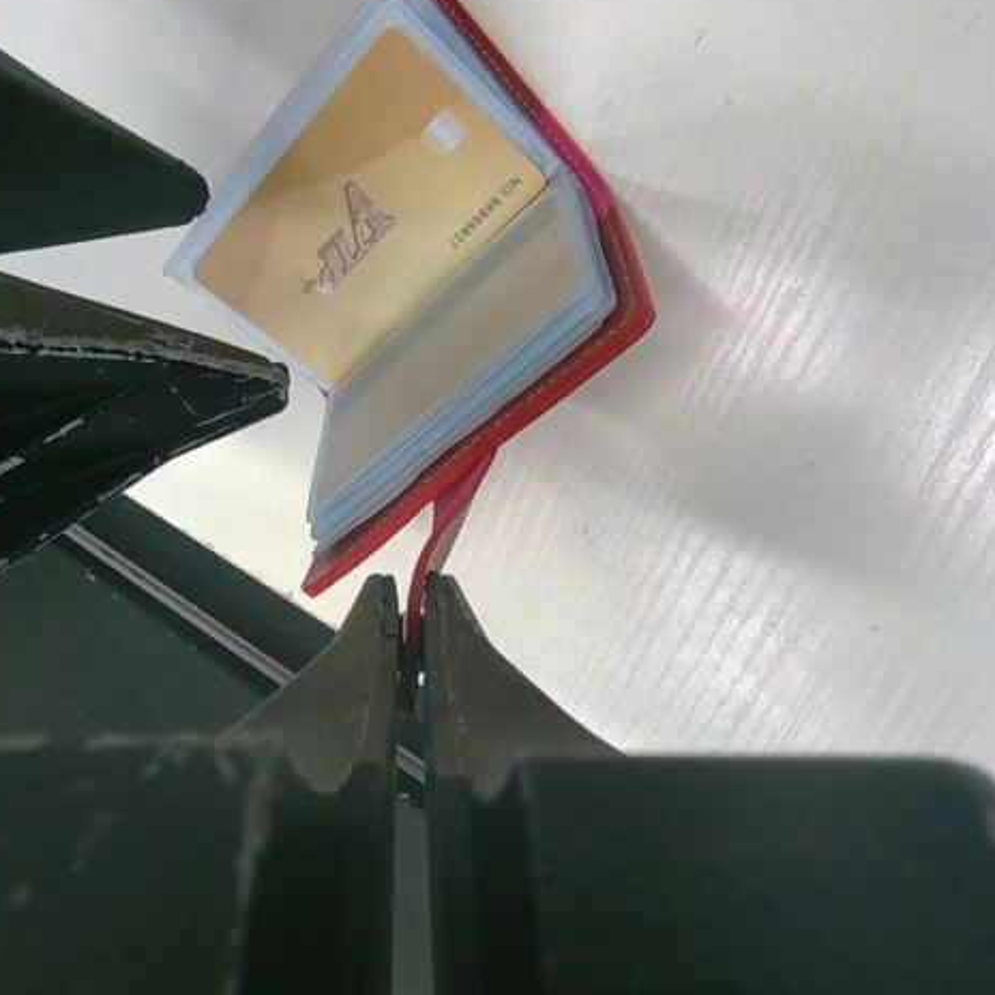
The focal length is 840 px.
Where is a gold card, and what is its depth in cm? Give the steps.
Location: (399, 181)
Endpoints: (251, 320), (471, 101)
Apparent size = sqrt((471 - 251)^2 + (320 - 101)^2) = 310 px
True size: about 8.9 cm
Distance from the camera = focal length * true size / apparent size = 840 * 8.9 / 310 = 24.1 cm
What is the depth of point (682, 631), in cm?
22.1
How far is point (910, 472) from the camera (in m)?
0.190
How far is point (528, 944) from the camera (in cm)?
3.2
